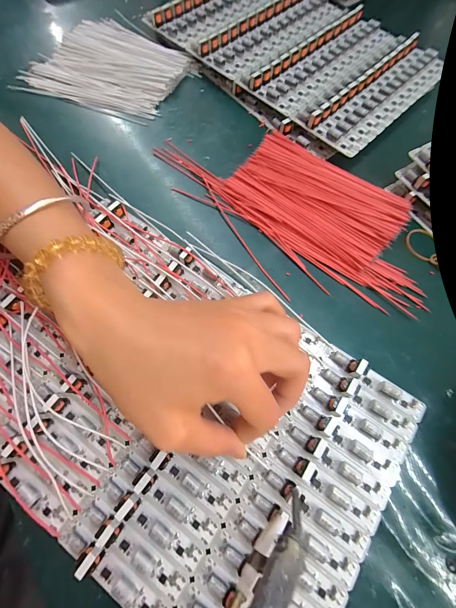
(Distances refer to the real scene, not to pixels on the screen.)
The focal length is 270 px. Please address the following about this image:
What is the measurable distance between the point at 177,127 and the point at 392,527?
1.194ft

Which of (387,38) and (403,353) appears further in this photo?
(387,38)

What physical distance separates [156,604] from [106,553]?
0.124 feet

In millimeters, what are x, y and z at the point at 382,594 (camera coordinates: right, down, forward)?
(88, 165, 154)

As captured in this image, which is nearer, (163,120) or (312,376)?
(312,376)

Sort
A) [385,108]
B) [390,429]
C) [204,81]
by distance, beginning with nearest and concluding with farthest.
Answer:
1. [390,429]
2. [385,108]
3. [204,81]

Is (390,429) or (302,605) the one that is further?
(390,429)

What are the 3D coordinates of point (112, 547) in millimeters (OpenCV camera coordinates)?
(-66, 139, 156)

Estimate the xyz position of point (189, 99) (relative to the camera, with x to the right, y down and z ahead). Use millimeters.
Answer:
(-40, -216, 289)

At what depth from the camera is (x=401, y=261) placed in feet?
0.742

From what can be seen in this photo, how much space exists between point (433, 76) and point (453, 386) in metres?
0.315

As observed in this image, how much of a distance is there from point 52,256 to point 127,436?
119mm

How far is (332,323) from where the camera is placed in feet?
0.690

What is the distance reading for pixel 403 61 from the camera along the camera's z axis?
0.927ft

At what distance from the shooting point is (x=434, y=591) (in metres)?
0.156

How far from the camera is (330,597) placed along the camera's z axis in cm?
15.1

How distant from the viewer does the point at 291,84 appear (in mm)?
267

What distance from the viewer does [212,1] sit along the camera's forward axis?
30.2 cm

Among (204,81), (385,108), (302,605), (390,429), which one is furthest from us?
(204,81)

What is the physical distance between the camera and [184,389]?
0.389 feet

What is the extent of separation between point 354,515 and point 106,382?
0.543 ft

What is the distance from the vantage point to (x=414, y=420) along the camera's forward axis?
7.25 inches

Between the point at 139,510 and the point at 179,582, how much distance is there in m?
0.043
